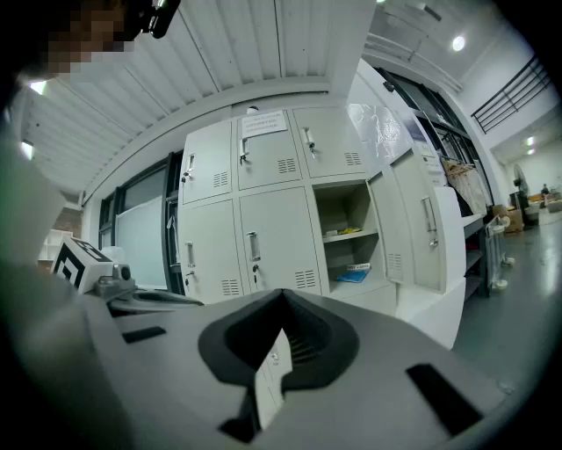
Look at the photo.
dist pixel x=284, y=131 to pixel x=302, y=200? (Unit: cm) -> 35.8 cm
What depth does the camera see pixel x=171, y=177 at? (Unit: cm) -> 143.9 cm
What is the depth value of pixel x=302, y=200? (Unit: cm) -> 49.8 cm
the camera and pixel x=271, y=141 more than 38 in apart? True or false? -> false
